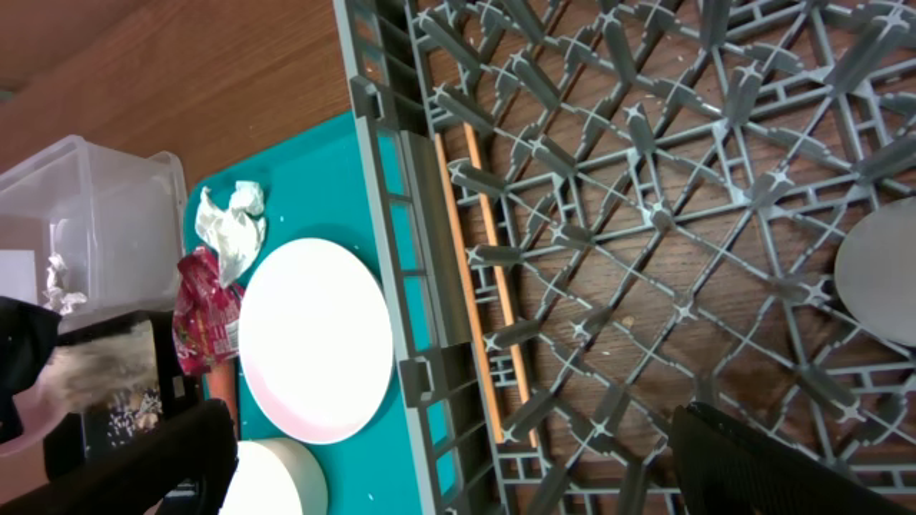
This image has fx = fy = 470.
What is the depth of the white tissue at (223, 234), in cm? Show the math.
Actual span ≈ 6.3 cm
Edge pixels: (200, 237), (265, 231)
Apparent span = sqrt((265 - 200)^2 + (237 - 231)^2) = 65 px
Distance = focal length * actual span / apparent span = 470 * 6.3 / 65 = 45.6 cm
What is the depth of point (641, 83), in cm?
30.7
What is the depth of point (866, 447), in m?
0.249
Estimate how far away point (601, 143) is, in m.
0.326
